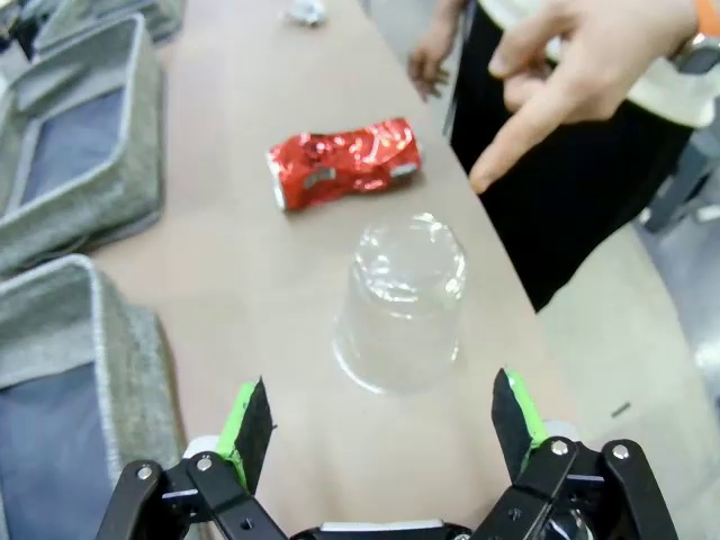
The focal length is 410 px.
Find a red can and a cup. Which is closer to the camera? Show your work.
Red can: pixel (343, 163), depth ≈ 31.9 cm
Cup: pixel (402, 302), depth ≈ 18.6 cm
Comparison: 18.6 < 31.9
Answer: cup
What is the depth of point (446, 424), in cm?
26.0
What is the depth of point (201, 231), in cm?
33.3
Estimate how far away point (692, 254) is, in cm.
138.7
